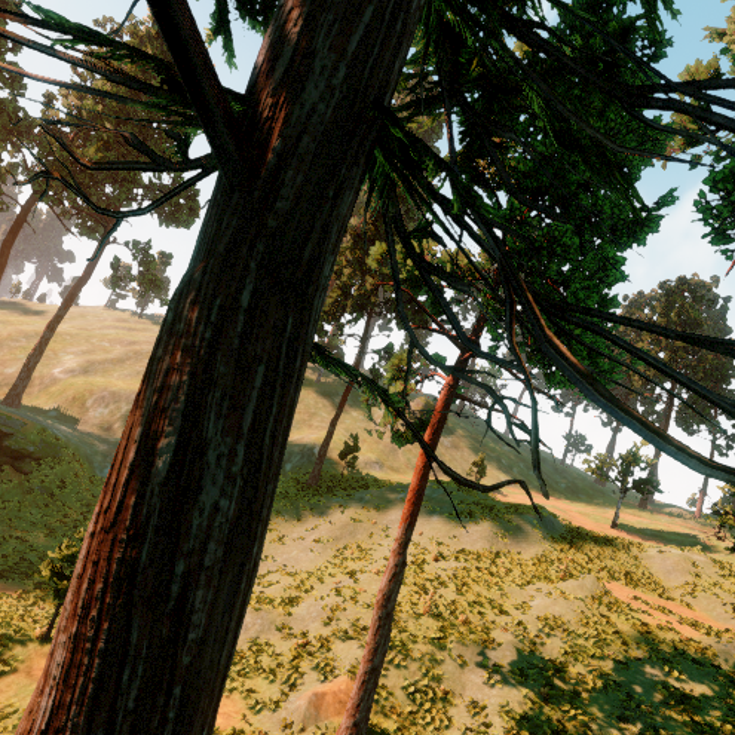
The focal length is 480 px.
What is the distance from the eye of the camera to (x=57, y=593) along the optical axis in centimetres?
1352

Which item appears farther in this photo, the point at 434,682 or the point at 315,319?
the point at 434,682

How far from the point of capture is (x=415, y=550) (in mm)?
25462

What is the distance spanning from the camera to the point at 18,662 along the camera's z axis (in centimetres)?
1267

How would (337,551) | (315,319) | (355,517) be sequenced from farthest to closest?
1. (355,517)
2. (337,551)
3. (315,319)

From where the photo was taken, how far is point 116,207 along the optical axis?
42.2 m

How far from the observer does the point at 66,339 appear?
5520cm

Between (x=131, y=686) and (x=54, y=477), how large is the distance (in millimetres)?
34217

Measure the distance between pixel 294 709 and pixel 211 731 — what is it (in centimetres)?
1192

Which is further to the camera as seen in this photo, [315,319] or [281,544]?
[281,544]

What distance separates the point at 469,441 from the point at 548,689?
4532 centimetres

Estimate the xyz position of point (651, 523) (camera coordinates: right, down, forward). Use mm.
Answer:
(26555, 14645, 43314)

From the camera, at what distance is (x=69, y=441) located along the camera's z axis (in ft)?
111

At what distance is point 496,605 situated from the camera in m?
19.6

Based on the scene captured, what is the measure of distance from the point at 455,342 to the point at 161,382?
12.0 metres

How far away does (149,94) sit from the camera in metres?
4.41

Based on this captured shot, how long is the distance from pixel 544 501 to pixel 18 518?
4361 centimetres

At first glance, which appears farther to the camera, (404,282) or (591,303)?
(404,282)

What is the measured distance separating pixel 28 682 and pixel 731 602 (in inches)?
1159

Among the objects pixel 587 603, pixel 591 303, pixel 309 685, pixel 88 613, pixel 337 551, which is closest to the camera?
pixel 88 613

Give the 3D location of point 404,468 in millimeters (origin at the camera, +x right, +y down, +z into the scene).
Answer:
(3723, 10053, 46456)

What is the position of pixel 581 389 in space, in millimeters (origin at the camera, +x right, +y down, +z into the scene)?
(1261, 136, 2765)

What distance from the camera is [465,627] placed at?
1780 centimetres
